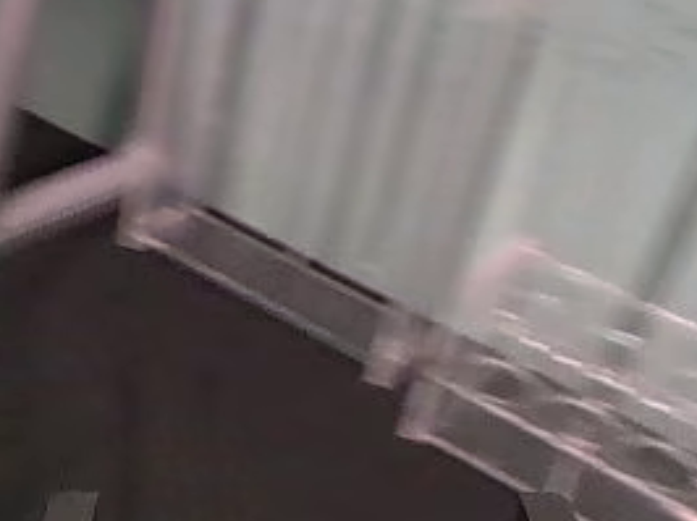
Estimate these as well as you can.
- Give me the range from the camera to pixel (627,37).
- 43.6 cm.
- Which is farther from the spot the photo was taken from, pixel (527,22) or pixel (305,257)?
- Pixel (305,257).
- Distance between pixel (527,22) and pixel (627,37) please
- 4.3 cm.
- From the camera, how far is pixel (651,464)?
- 43.9 cm.
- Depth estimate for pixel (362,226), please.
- 52.7 cm.
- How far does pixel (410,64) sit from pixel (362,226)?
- 9.3 cm.
